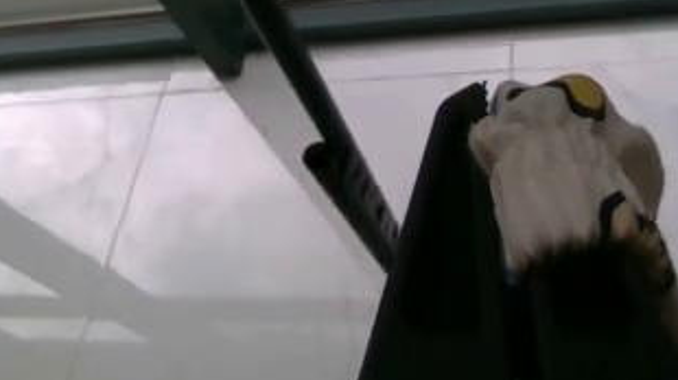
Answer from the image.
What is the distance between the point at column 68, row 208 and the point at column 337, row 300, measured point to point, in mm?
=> 638 millimeters
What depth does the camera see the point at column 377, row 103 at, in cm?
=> 145.1 centimeters
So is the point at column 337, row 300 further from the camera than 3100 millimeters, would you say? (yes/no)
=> no
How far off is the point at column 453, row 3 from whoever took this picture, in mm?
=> 1463 millimeters
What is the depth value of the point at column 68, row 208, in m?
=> 1.569 meters
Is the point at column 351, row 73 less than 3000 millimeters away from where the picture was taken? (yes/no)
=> yes
